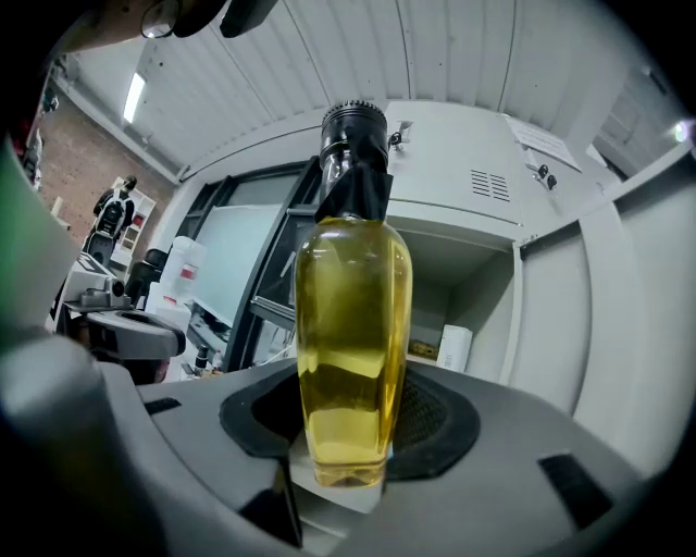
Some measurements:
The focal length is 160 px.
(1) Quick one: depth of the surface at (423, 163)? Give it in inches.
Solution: 9.9 in
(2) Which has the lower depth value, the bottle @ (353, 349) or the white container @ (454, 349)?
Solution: The bottle
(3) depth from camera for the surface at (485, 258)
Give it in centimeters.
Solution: 27.8 cm
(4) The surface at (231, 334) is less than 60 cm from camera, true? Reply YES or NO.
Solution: NO
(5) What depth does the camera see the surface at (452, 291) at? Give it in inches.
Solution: 19.8 in
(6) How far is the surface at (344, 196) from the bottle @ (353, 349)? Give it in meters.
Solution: 0.068 m
